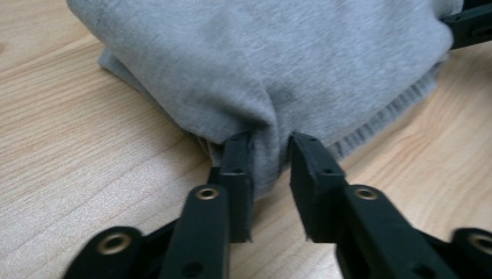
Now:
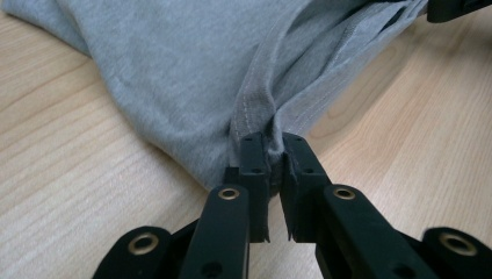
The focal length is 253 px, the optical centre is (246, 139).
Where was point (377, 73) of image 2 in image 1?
out of view
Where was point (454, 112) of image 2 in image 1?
out of view
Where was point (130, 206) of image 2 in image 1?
out of view
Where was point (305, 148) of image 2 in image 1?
on the gripper
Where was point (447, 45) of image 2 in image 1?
out of view
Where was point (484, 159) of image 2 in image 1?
out of view
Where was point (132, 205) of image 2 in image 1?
out of view
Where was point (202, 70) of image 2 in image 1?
hidden
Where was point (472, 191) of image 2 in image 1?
out of view
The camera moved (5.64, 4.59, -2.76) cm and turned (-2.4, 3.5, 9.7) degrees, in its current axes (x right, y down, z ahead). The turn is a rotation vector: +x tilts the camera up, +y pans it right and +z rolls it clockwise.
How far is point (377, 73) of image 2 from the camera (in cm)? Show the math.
Match in image 1: out of view, so can't triangulate
Estimated depth ≈ 19.1 cm
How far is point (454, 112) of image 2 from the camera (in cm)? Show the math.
Match in image 1: out of view, so can't triangulate
Estimated depth ≈ 18.5 cm
